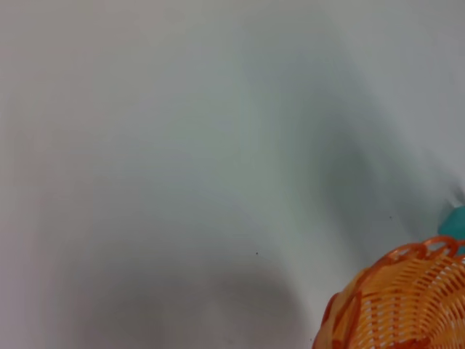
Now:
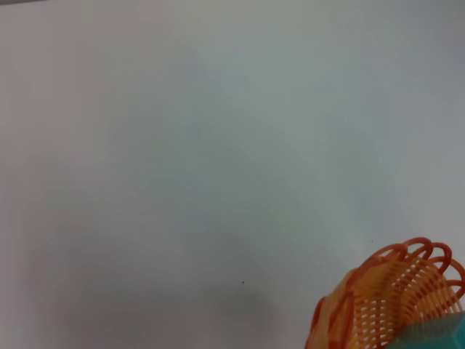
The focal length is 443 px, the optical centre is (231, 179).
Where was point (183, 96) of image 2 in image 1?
[207, 79]
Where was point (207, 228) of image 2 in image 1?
[228, 216]
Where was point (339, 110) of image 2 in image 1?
[368, 98]
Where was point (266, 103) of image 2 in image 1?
[292, 89]
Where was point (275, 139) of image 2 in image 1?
[300, 126]
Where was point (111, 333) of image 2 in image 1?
[128, 319]
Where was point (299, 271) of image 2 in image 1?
[321, 264]
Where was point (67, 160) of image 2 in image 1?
[87, 142]
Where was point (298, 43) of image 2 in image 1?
[327, 26]
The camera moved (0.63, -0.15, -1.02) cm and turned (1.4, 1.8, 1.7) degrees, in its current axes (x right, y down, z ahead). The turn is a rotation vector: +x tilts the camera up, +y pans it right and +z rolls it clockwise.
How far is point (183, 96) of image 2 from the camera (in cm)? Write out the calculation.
Match in image 1: (207, 79)
Lens distortion: small
With the camera's turn undone = (207, 79) rotated by (-1.4, -1.8, -1.7) degrees = (190, 91)
Parallax in x = 190 - 183 = 7 px, too small to triangulate
Depth by eye ≈ 34.0 cm
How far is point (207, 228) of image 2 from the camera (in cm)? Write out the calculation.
Match in image 1: (228, 216)
Lens distortion: small
With the camera's turn undone = (228, 216) rotated by (-1.4, -1.8, -1.7) degrees = (215, 227)
Parallax in x = 215 - 207 = 8 px, too small to triangulate
Depth by eye ≈ 33.0 cm
